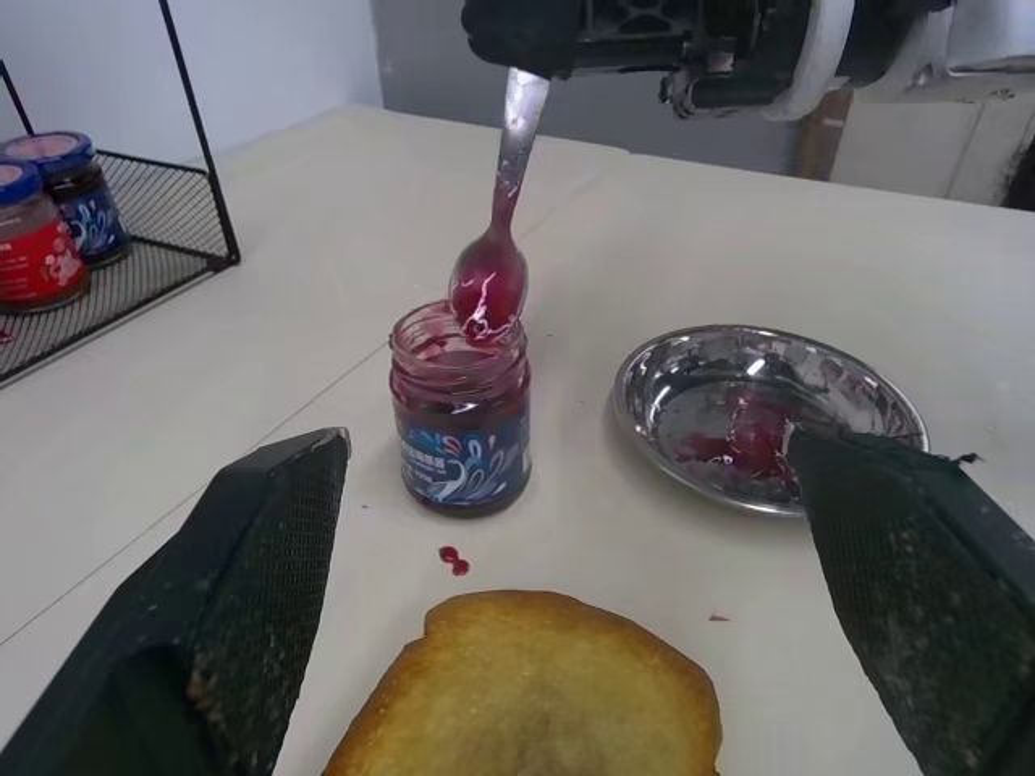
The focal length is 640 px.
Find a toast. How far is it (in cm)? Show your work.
Pixel: (536, 687)
Edges: (379, 683), (712, 683)
Size in the image = 712 - 379 = 333 px
True size ~ 10.2 cm
Depth = focal length * true size / size in the image = 640 * 10.2 / 333 = 19.6 cm
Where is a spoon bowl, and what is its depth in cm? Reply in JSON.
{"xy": [489, 293], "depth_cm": 24.0}
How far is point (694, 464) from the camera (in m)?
0.293
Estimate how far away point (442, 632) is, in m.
0.211
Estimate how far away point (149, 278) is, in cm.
44.6
